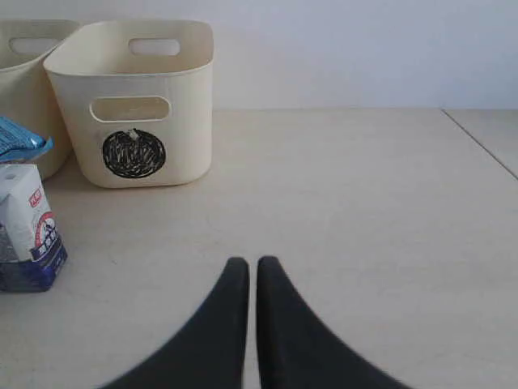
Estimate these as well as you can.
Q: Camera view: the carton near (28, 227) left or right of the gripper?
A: The carton near (28, 227)? left.
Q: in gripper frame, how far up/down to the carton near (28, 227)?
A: It's 3.0 in down.
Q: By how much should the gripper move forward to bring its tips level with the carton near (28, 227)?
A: Around 7.3 in to go.
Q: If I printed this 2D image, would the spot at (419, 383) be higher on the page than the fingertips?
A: No.
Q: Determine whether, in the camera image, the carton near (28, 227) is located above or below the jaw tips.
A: The carton near (28, 227) appears above the jaw tips in the camera image.
